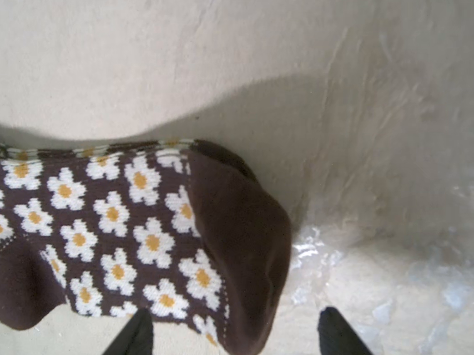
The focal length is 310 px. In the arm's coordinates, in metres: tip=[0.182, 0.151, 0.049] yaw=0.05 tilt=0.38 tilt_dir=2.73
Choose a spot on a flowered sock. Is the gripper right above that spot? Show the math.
Flowered sock: at (118, 229)
Where the gripper would land: (253, 294)
Error right in the picture ≈ -0.072 m
Error up in the picture ≈ 0.003 m
Picture right, in the arm's axes = (cos(yaw), sin(yaw)) = (cos(0.05), sin(0.05)) = (0.999, 0.050)
Picture up, in the arm's axes = (-sin(yaw), cos(yaw)) = (-0.050, 0.999)
Move = error right · picture right + error up · picture up = -0.072 · (0.999, 0.050) + 0.003 · (-0.050, 0.999) = (-0.072, -0.001) m
New position = tip + move = (0.182, 0.151) + (-0.072, -0.001) = (0.110, 0.150) m
Distance to move = √((-0.072)² + (-0.001)²) = 0.072 m
Lined up (within 0.02 m)? 0.072 ≥ 0.02, so no
